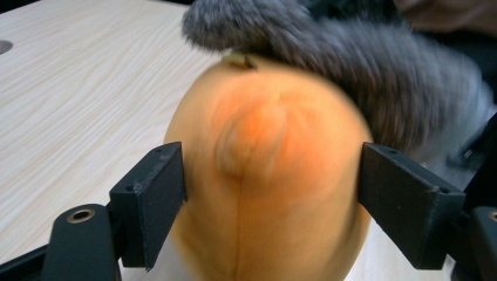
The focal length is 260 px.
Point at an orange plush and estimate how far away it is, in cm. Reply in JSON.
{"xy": [267, 125], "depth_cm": 7.9}
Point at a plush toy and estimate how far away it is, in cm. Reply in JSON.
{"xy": [326, 84], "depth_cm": 9.7}
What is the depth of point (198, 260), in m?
0.095
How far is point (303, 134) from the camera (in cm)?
8.2
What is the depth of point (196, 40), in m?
0.121
